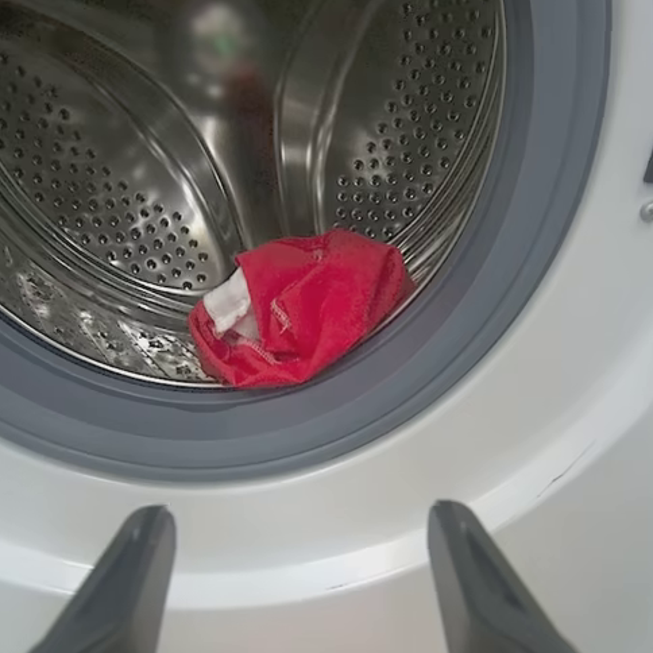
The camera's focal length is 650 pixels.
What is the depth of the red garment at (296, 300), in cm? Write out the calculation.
Real span ≈ 12.5 cm
Endpoints: (207, 371), (374, 240)
Span in pixels = √((374 − 207)² + (371 − 240)²) = 212 px
Depth = focal length × real span ÷ span in pixels = 650 × 12.5 ÷ 212 = 38.3 cm
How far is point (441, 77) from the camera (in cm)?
56.8
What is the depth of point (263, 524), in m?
0.375
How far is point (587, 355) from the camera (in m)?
0.315
